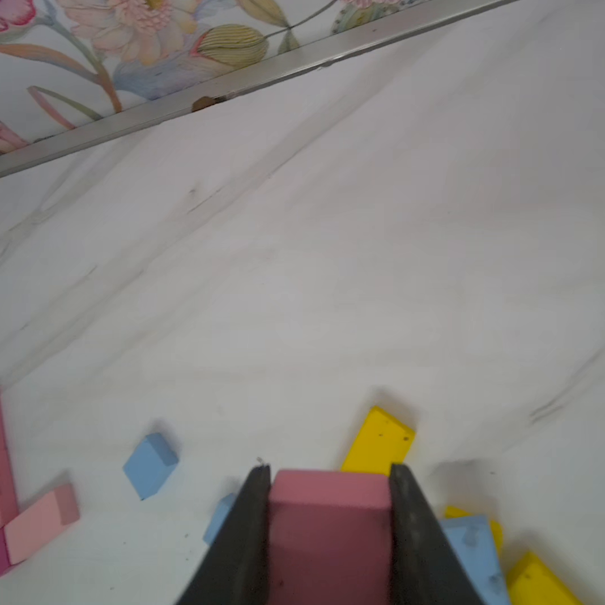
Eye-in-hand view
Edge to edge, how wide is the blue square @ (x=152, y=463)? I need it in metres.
0.033 m
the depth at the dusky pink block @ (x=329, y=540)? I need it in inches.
3.0 in
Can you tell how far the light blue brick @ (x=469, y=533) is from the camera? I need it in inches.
7.7 in
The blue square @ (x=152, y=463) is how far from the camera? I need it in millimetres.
285 mm
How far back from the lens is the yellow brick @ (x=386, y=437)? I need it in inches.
9.1 in
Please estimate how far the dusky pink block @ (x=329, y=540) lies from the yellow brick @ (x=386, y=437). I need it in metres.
0.165 m
